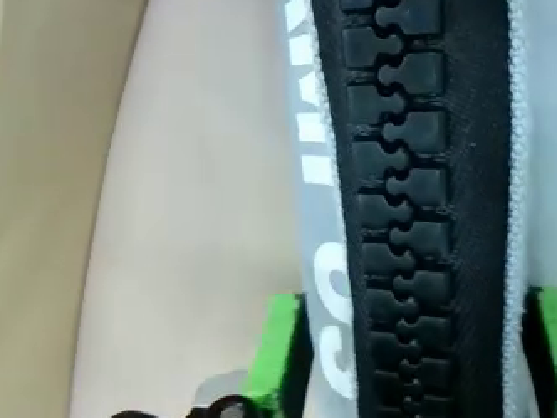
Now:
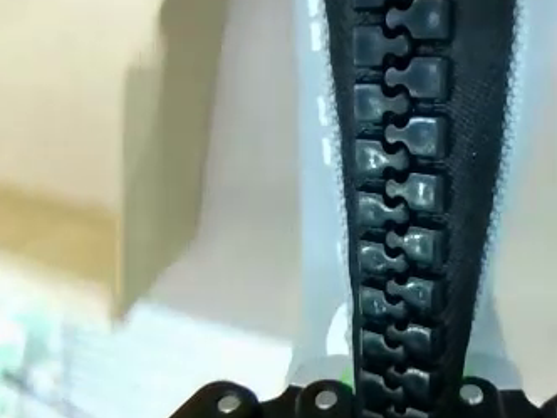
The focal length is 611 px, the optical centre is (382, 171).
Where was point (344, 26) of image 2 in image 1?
on the gripper
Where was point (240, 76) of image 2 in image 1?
[104, 319]
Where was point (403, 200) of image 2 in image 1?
moved
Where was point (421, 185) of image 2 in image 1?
moved
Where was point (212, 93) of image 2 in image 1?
[73, 330]
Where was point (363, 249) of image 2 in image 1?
on the gripper
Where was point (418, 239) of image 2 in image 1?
moved
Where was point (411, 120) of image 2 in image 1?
moved
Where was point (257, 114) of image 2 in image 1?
[121, 361]
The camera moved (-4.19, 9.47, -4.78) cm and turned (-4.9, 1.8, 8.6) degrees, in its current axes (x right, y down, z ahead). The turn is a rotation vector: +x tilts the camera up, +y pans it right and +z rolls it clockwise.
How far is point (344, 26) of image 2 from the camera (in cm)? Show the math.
In image 1: it moves with the camera, so can't triangulate
Estimated depth ≈ 7.6 cm
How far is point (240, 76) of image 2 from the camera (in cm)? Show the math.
In image 1: (104, 319)
Lens distortion: too large to triangulate
Estimated depth ≈ 25.9 cm
